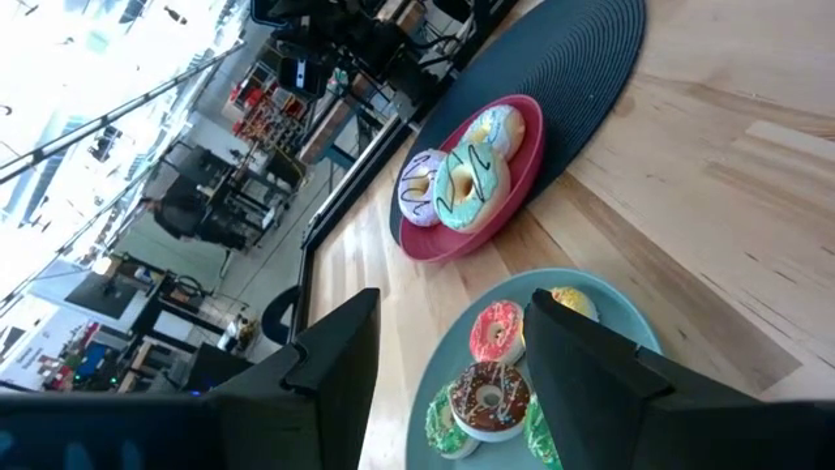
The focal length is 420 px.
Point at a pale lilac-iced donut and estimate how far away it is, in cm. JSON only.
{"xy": [415, 183], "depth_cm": 47.7}
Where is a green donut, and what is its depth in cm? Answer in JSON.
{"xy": [538, 436], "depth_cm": 22.1}
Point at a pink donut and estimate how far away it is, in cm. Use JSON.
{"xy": [497, 345], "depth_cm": 28.2}
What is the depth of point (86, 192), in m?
4.186
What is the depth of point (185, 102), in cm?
449.1
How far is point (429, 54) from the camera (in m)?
0.772
